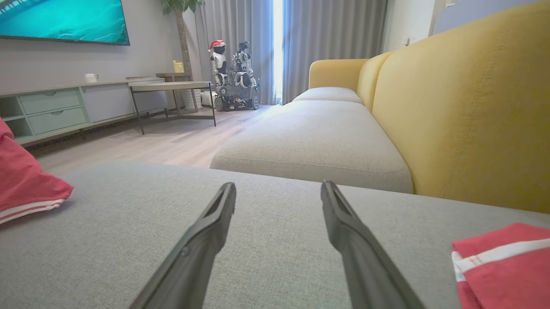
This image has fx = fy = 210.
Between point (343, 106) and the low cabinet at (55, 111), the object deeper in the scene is the low cabinet at (55, 111).
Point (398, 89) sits 800 mm from the camera.
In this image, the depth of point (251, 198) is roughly 314 mm.
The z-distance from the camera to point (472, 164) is 400 mm.
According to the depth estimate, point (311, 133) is 680 mm from the camera.
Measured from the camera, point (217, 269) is 197 mm away.
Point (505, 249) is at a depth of 164 mm.
